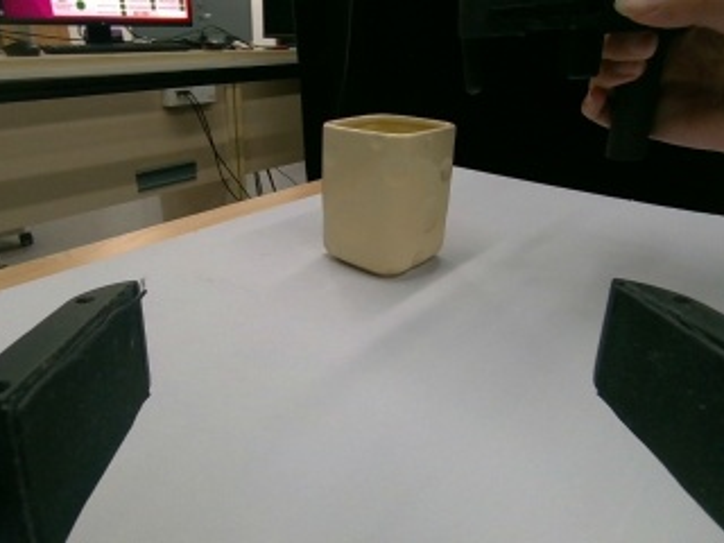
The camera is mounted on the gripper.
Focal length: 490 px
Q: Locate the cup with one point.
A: [388, 193]
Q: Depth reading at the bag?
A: not visible
